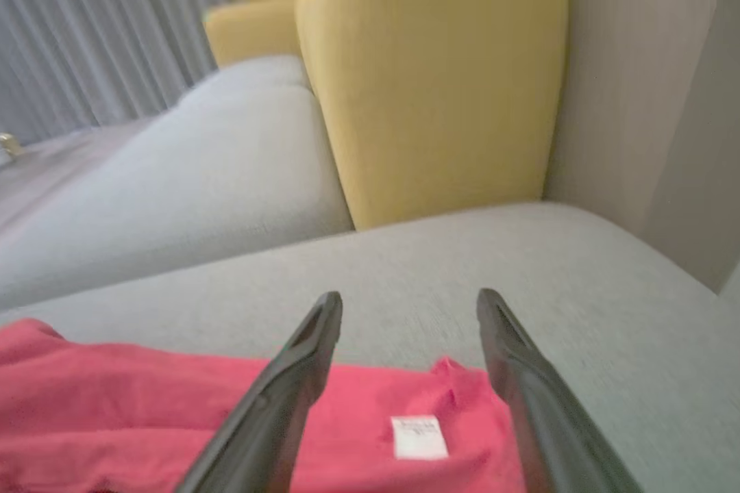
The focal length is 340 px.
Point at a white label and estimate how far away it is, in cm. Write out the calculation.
Position in the image: (416, 437)
Endpoints: (393, 439), (443, 436)
Size in the image = √((443 - 393)² + (439 - 436)²) = 50 px
True size ≈ 2.6 cm
Distance = focal length × true size / size in the image = 340 × 2.6 / 50 = 17.7 cm
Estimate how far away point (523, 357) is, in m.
0.079
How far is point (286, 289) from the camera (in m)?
0.309
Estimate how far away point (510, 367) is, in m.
0.078
